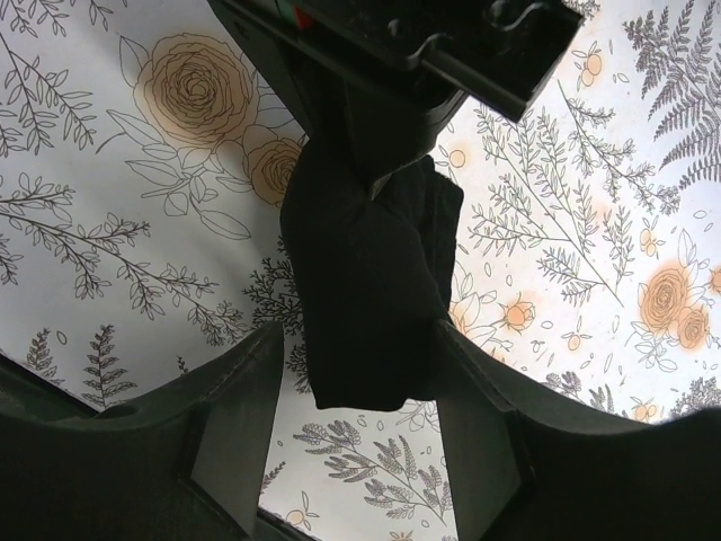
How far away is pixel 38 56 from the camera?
5.51 inches

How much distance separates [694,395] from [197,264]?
34.2 cm

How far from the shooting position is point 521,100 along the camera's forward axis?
68 millimetres

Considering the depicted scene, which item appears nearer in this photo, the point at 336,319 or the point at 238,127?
the point at 336,319

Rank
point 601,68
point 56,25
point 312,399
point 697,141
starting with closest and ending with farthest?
point 56,25
point 312,399
point 601,68
point 697,141

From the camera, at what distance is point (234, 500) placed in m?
0.10

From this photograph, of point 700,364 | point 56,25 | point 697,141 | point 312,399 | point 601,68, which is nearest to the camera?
point 56,25

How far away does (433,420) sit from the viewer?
22.7 cm

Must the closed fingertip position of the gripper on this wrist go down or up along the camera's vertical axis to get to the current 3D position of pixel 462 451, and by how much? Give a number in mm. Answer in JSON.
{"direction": "down", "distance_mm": 23}

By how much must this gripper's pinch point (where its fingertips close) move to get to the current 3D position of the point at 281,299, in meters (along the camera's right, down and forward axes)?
(-0.032, -0.009, 0.035)

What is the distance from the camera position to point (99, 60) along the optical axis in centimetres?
14.6

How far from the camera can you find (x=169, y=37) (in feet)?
0.50

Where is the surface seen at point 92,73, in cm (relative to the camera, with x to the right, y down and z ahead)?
(-8.9, -6.7, 14.6)

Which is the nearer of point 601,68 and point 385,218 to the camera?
point 385,218

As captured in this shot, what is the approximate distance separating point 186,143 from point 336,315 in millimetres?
84

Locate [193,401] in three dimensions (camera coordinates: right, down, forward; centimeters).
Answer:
(-3.1, 2.3, 8.1)

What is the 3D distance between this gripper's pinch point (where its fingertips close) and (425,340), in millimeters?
23

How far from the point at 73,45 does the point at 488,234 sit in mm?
182

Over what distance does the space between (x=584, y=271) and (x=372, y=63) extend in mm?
210

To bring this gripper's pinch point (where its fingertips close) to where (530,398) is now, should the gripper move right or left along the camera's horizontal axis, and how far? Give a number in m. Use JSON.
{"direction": "right", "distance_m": 0.034}

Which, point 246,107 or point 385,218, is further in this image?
point 246,107

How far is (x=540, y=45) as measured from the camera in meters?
0.07

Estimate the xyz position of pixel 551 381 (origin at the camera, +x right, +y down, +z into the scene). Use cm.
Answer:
(11.0, 6.1, 25.4)

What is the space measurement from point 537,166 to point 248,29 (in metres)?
0.17

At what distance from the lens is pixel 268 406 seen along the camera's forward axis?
0.13 m

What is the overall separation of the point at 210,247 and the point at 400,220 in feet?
0.25

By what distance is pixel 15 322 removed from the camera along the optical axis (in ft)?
0.50
